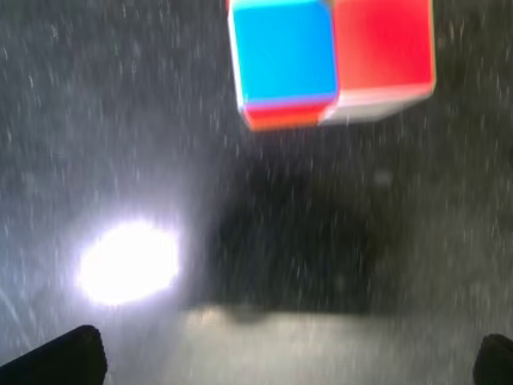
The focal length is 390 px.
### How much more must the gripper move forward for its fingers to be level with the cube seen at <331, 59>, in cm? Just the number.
3.2

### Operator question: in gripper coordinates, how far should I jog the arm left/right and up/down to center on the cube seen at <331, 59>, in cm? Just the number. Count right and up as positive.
[0.9, 6.3]

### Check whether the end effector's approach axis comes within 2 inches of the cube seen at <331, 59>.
no

